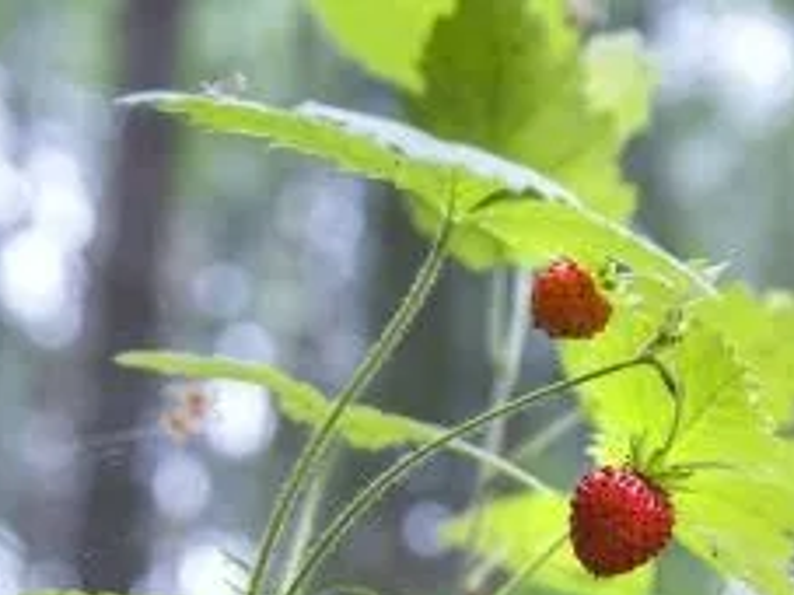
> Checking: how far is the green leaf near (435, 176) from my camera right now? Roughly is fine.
Approx. 0.33m
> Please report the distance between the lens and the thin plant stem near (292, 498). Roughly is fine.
Approx. 0.34m
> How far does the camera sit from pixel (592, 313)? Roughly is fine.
Approx. 0.34m
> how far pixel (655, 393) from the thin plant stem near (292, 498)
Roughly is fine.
Approx. 0.05m
